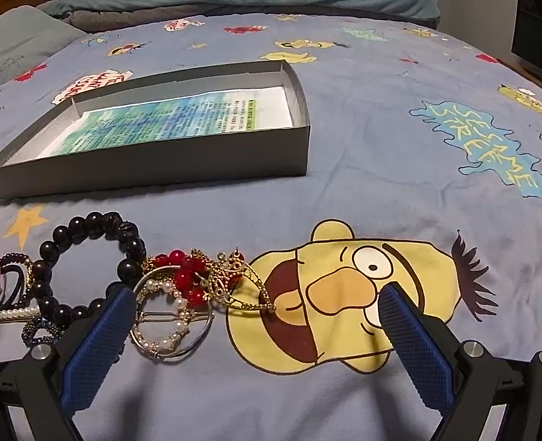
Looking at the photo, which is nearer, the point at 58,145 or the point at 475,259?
the point at 475,259

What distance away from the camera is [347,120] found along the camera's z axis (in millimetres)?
266

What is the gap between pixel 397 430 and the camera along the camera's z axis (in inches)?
3.86

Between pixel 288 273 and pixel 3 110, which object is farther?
pixel 3 110

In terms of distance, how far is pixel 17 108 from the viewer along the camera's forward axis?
401 millimetres

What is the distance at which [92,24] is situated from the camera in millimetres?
942

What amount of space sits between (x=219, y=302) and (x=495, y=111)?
41.4 cm

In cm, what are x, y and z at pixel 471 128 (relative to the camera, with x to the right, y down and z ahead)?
(22.1, -9.6, 26.5)

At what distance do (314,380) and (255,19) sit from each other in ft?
3.442

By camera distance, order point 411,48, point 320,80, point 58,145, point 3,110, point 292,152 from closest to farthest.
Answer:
point 292,152 < point 58,145 < point 320,80 < point 3,110 < point 411,48

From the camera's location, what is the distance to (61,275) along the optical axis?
0.520 feet

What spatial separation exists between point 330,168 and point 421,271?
9.5cm

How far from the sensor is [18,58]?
609 millimetres

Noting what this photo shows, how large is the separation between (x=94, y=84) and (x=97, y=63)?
21.8cm

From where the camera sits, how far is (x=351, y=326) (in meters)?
0.128

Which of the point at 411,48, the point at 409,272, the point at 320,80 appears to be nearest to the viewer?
the point at 409,272

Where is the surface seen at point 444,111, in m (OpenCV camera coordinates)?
(0.203, -0.122, 0.290)

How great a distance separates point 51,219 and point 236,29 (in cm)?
75.8

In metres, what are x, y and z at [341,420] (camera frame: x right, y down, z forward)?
(0.031, 0.084, 0.104)

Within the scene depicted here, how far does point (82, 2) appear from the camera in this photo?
3.007 ft

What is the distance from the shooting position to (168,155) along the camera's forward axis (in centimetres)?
18.4

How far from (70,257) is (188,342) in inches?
4.08
